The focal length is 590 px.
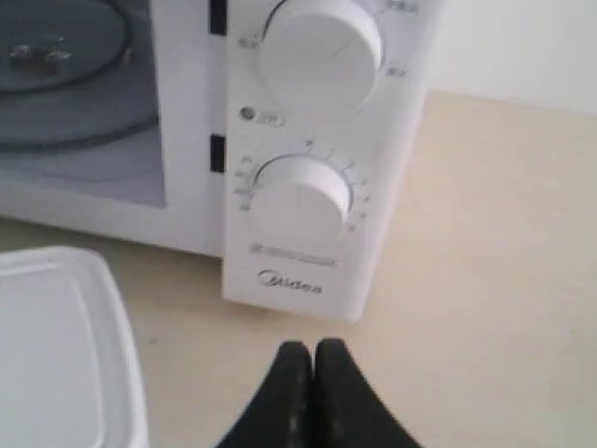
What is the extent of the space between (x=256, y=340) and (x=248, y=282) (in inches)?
1.71

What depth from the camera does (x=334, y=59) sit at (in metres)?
0.21

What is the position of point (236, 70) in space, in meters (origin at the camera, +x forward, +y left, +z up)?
(0.237, 0.025, 0.061)

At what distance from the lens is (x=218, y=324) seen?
356 millimetres

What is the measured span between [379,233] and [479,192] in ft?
0.76

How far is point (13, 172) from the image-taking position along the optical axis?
1.161 feet

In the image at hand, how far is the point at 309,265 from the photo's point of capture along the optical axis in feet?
1.01

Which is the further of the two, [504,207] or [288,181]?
[504,207]

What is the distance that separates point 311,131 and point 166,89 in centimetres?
7.7

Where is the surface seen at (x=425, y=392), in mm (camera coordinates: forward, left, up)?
(335, -72, -95)

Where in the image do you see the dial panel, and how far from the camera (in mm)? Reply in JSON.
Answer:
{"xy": [315, 129], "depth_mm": 249}

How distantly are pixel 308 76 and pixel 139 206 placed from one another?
16.2 centimetres

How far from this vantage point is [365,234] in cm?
28.4

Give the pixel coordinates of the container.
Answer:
[21,376]

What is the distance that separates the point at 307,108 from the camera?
23.2 centimetres

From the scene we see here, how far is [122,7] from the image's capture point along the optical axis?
0.46 meters

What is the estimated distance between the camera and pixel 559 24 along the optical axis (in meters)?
0.53

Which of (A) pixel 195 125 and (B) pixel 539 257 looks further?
(B) pixel 539 257

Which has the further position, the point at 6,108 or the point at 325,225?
the point at 6,108
